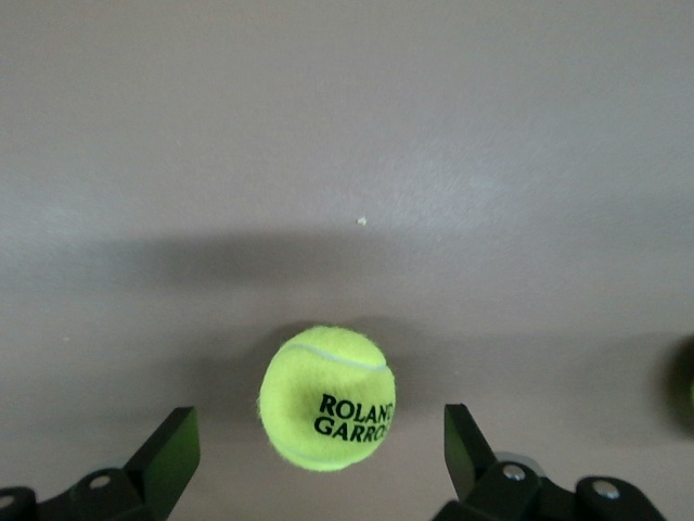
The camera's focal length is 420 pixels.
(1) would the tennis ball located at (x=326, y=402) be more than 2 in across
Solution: yes
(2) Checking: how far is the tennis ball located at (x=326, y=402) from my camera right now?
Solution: 7.2 in
